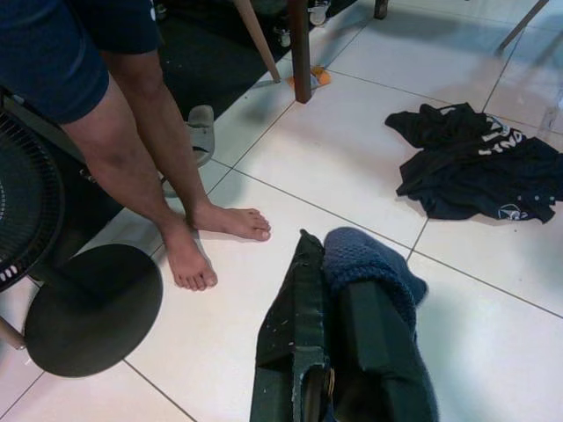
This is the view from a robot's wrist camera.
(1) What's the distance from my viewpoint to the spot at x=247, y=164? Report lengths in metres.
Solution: 1.009
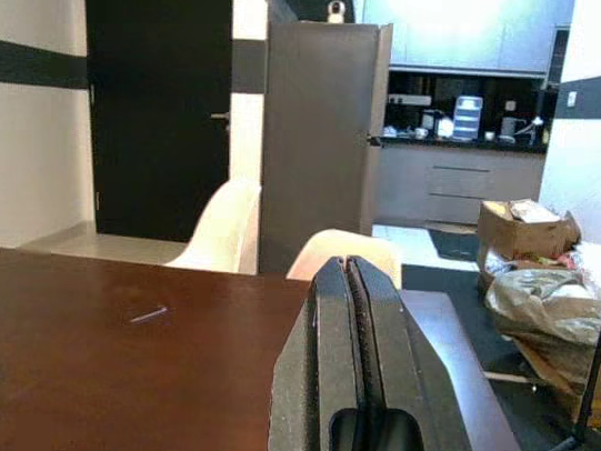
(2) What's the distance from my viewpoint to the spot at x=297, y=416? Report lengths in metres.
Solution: 0.072
